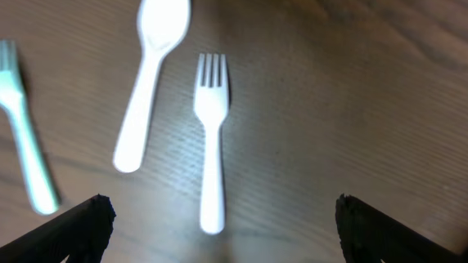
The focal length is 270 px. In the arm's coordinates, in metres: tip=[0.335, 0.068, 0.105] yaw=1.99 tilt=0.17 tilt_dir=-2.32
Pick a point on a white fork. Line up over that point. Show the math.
White fork: pixel (211, 95)
Spot straight below the gripper: (231, 115)
Offset right in the picture ~ -0.014 m
Offset up in the picture ~ 0.017 m
Picture right, in the arm's axes = (cos(yaw), sin(yaw)) = (cos(1.99), sin(1.99)) = (-0.407, 0.913)
Picture up, in the arm's axes = (-sin(yaw), cos(yaw)) = (-0.913, -0.407)
Move = offset right * picture right + offset up * picture up = -0.014 * (-0.407, 0.913) + 0.017 * (-0.913, -0.407) = (-0.010, -0.020) m
New position = tip + move = (0.335, 0.068) + (-0.010, -0.020) = (0.325, 0.048) m
Distance to move = sqrt((-0.010)**2 + (-0.020)**2) = 0.022 m
Already lined up (within 0.02 m)? 0.022 >= 0.02, so no
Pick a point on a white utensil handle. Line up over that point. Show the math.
White utensil handle: pixel (213, 192)
Spot straight below the gripper: (231, 115)
Offset right in the picture ~ -0.014 m
Offset up in the picture ~ -0.070 m
Picture right, in the arm's axes = (cos(yaw), sin(yaw)) = (cos(1.99), sin(1.99)) = (-0.407, 0.913)
Picture up, in the arm's axes = (-sin(yaw), cos(yaw)) = (-0.913, -0.407)
Move = offset right * picture right + offset up * picture up = -0.014 * (-0.407, 0.913) + (-0.070) * (-0.913, -0.407) = (0.070, 0.016) m
New position = tip + move = (0.335, 0.068) + (0.070, 0.016) = (0.405, 0.084) m
Distance to move = sqrt(0.070**2 + 0.016**2) = 0.072 m
Already lined up (within 0.02 m)? 0.072 >= 0.02, so no
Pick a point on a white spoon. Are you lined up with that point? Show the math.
White spoon: pixel (164, 14)
Spot straight below the gripper: (231, 115)
Offset right in the picture ~ -0.047 m
Offset up in the picture ~ 0.074 m
Picture right, in the arm's axes = (cos(yaw), sin(yaw)) = (cos(1.99), sin(1.99)) = (-0.407, 0.913)
Picture up, in the arm's axes = (-sin(yaw), cos(yaw)) = (-0.913, -0.407)
Move = offset right * picture right + offset up * picture up = -0.047 * (-0.407, 0.913) + 0.074 * (-0.913, -0.407) = (-0.048, -0.073) m
New position = tip + move = (0.335, 0.068) + (-0.048, -0.073) = (0.287, -0.005) m
Distance to move = sqrt((-0.048)**2 + (-0.073)**2) = 0.087 m
Lined up (within 0.02 m)? 0.087 >= 0.02, so no
